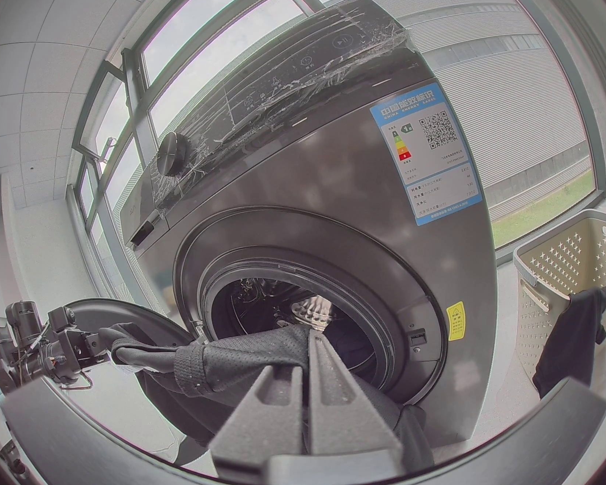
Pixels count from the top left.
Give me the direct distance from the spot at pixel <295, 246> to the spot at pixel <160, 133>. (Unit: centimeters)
174.5

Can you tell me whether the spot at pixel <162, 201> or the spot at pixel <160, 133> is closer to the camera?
spot at pixel <162, 201>

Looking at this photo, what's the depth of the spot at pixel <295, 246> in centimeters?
20.9

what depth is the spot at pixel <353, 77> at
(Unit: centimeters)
12.4

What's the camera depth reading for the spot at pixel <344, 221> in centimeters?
17.3

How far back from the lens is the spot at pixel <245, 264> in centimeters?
23.6

